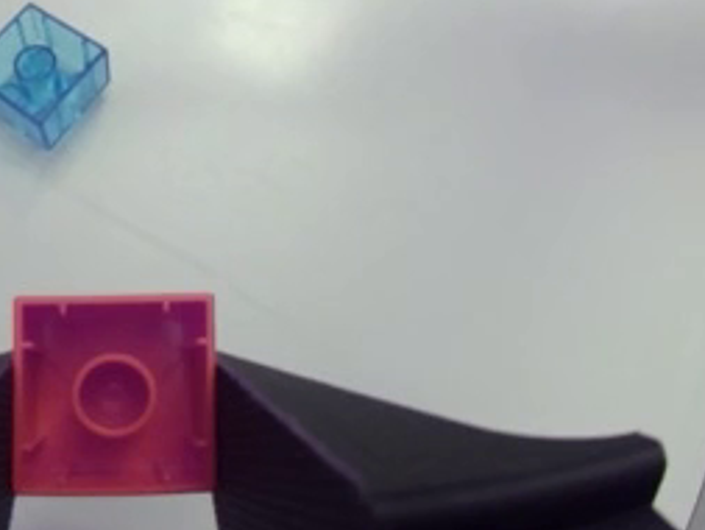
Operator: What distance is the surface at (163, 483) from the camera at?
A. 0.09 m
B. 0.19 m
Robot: A
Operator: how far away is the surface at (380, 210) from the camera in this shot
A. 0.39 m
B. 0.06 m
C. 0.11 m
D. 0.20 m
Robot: D
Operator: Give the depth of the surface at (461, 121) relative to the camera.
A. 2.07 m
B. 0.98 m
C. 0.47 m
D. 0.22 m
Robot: D
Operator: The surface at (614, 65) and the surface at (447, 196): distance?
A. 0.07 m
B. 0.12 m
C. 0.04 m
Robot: B
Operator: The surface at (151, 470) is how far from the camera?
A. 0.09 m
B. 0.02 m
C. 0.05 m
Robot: A
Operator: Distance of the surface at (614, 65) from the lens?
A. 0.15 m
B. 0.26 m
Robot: B
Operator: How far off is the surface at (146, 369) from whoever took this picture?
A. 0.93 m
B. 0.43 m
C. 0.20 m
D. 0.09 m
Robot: D
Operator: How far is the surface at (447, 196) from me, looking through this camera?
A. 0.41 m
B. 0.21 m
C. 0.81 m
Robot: B
